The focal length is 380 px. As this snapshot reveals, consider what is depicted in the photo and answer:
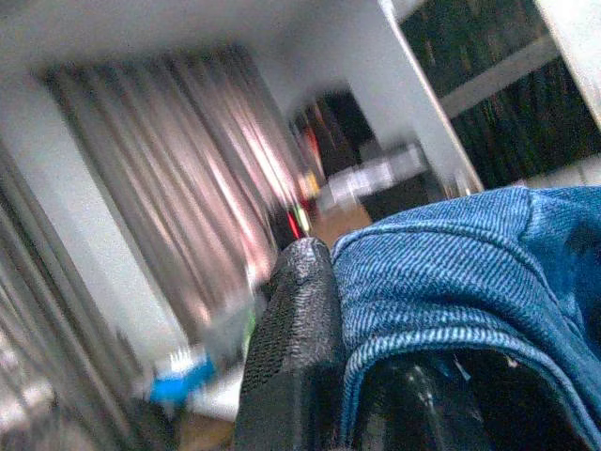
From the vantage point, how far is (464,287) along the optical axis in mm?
61

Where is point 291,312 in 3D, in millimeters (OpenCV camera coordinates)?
(-2, 15, 63)

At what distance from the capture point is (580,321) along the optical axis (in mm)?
83

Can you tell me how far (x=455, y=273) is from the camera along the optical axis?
0.205ft

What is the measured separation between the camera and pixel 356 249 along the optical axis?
0.253 feet

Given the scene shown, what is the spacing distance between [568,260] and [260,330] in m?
0.073

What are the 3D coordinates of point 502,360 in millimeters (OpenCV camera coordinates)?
(32, 22, 60)

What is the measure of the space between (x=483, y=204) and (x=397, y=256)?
0.099ft

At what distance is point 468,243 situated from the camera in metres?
0.066

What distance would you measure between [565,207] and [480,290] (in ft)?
0.128

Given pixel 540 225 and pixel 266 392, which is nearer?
pixel 266 392

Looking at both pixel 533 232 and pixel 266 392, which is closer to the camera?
pixel 266 392

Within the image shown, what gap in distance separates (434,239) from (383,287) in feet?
0.042

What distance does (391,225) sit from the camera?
0.076 metres

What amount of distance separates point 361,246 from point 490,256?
0.078 ft

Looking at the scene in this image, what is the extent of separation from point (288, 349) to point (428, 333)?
2.1 cm

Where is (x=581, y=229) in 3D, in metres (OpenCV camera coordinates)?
(0.065, 0.001, 0.088)

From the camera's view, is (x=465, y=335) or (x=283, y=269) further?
(x=283, y=269)

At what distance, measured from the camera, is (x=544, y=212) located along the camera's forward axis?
0.267ft

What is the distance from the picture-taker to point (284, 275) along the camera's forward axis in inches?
2.90

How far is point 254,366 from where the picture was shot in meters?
0.061
